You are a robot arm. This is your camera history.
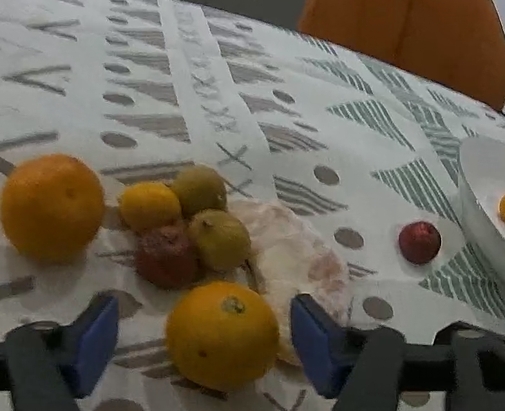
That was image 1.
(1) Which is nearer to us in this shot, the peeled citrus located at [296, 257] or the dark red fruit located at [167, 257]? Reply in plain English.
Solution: It looks like the dark red fruit is nearer.
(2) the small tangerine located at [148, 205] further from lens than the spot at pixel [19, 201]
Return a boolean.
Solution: true
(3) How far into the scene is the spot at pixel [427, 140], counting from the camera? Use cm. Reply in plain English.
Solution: 40.1 cm or so.
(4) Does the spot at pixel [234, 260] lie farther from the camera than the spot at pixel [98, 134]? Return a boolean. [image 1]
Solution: false
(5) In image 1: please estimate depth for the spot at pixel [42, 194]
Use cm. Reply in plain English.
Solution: It's about 15.9 cm away.
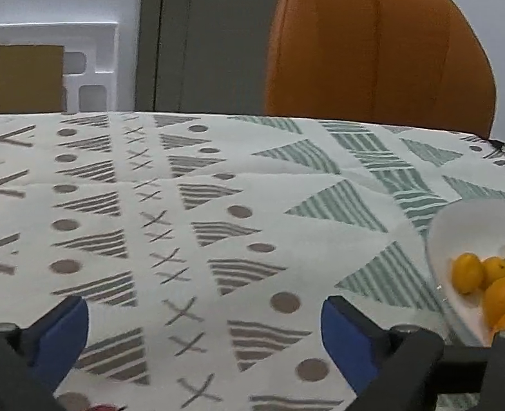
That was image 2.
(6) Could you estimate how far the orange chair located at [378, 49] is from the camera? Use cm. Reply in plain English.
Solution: 79.6 cm or so.
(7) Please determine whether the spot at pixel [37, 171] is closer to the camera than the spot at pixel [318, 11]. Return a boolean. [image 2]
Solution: true
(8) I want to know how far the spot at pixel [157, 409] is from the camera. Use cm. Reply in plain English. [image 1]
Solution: The camera is 15.0 cm from the spot at pixel [157, 409].
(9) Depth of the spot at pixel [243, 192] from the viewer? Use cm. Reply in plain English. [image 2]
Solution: The camera is 37.5 cm from the spot at pixel [243, 192].
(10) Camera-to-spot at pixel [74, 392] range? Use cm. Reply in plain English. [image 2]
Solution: The spot at pixel [74, 392] sits about 20.8 cm away.
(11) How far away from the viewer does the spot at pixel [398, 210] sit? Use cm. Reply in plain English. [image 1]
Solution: Depth: 29.6 cm.
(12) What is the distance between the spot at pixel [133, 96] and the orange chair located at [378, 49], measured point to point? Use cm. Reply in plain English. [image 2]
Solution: 109.5 cm
